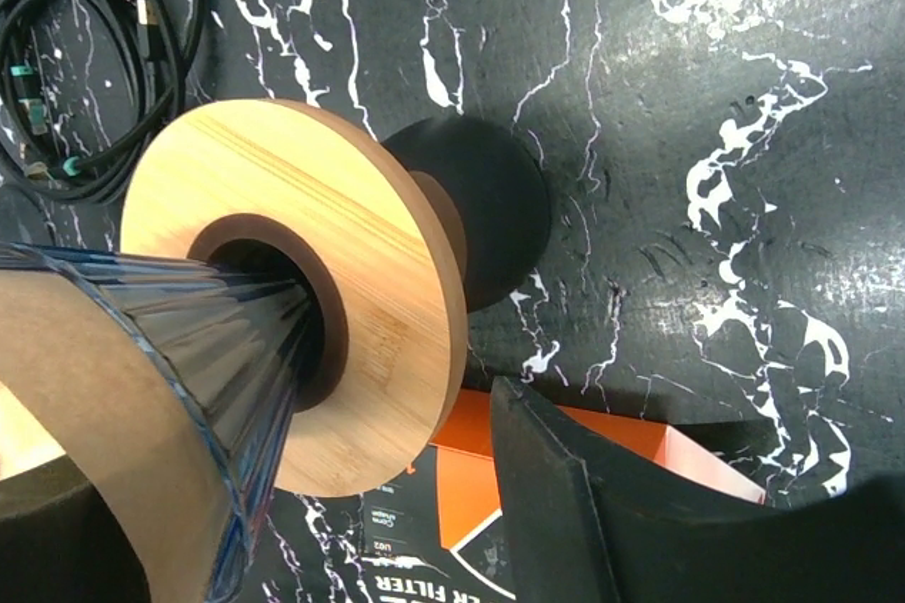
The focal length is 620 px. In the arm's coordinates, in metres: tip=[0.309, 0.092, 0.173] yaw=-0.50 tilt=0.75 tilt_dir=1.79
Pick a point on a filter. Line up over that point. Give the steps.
Filter: pixel (221, 323)
Spot straight below the gripper: (395, 364)
Offset right in the picture ~ -0.019 m
Offset up in the picture ~ 0.020 m
Picture right, in the arm's axes = (cos(yaw), sin(yaw)) = (cos(-0.50), sin(-0.50)) = (0.878, -0.479)
Picture up, in the arm's axes = (-sin(yaw), cos(yaw)) = (0.479, 0.878)
Move = offset right * picture right + offset up * picture up = -0.019 * (0.878, -0.479) + 0.020 * (0.479, 0.878) = (-0.007, 0.027) m
Target = tip + move = (0.309, 0.092) + (-0.007, 0.027) = (0.302, 0.119) m
Distance to move = sqrt((-0.007)**2 + 0.027**2) = 0.028 m
Lined up before the move (within 0.02 m)? 0.028 >= 0.02, so no
